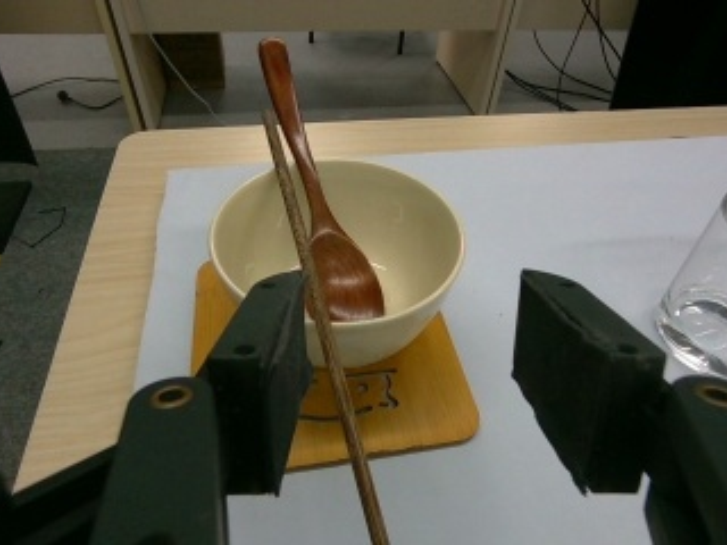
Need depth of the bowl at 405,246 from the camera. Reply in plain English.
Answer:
Relative to the camera, the bowl at 405,246 sits at a depth of 285 mm.
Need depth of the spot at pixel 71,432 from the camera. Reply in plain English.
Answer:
Relative to the camera, the spot at pixel 71,432 sits at a depth of 252 mm.
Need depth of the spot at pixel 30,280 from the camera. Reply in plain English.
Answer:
Relative to the camera, the spot at pixel 30,280 sits at a depth of 1163 mm.
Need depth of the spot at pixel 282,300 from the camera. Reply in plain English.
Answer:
Relative to the camera, the spot at pixel 282,300 sits at a depth of 91 mm.
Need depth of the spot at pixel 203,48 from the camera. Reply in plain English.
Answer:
Relative to the camera, the spot at pixel 203,48 sits at a depth of 1819 mm.
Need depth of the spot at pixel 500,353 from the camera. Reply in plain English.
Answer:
Relative to the camera, the spot at pixel 500,353 sits at a depth of 275 mm.
